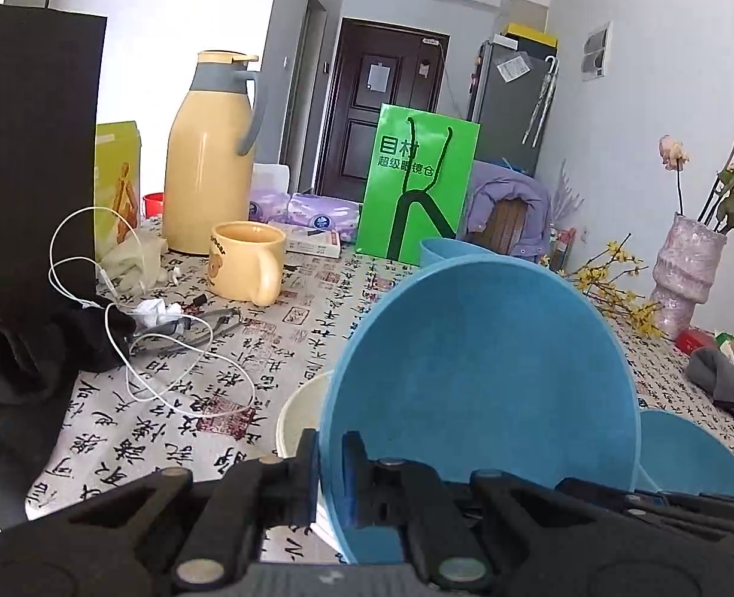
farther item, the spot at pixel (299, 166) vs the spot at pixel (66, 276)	the spot at pixel (299, 166)
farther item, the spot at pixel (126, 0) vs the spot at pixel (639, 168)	the spot at pixel (126, 0)
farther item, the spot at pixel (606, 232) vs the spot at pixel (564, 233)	the spot at pixel (564, 233)
